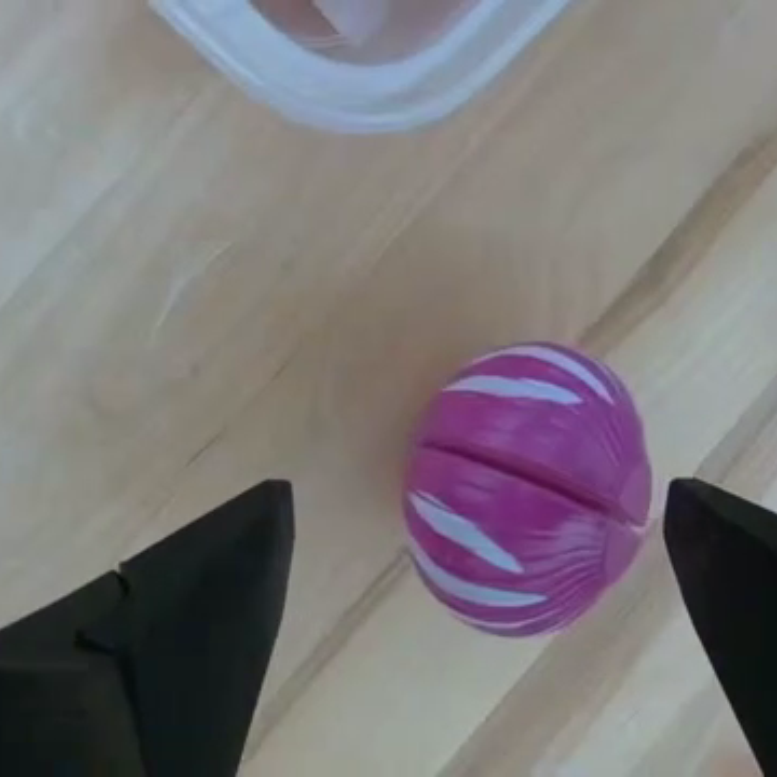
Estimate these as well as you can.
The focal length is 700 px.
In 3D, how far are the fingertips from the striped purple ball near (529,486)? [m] 0.009
